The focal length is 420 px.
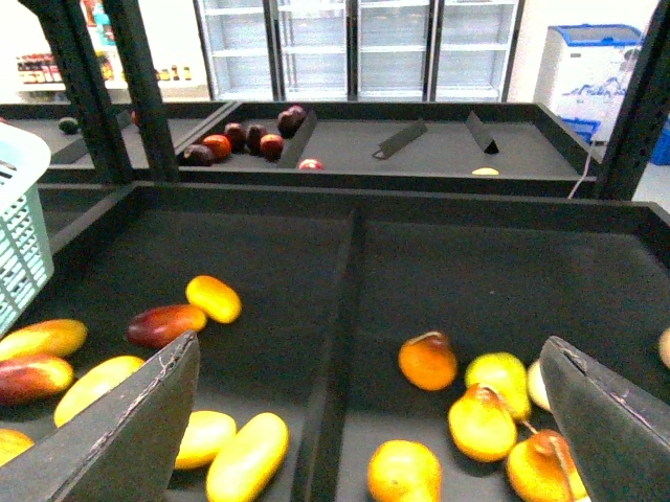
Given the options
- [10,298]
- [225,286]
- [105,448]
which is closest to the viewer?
[105,448]

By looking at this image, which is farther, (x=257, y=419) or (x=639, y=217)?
(x=639, y=217)

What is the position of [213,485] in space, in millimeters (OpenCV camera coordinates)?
(-127, 239, 430)

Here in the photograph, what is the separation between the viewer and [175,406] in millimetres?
86

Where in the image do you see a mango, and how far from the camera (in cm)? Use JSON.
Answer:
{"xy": [247, 456], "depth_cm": 45.4}

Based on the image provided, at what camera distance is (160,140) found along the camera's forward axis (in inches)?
40.14

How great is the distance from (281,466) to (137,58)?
0.894 meters

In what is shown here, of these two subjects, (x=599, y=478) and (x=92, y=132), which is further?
(x=92, y=132)

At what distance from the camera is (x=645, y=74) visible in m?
0.796

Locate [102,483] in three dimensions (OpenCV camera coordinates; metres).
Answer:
(-0.037, 0.036, 0.065)

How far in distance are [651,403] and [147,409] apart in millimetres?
93

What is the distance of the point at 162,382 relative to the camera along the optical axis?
0.081m

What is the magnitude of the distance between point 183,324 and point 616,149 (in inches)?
36.80

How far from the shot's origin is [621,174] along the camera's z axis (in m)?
0.898

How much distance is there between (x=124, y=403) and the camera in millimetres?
73

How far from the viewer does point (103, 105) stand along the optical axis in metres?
0.946

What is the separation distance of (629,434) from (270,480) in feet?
1.559

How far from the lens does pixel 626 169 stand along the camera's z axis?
2.920 ft
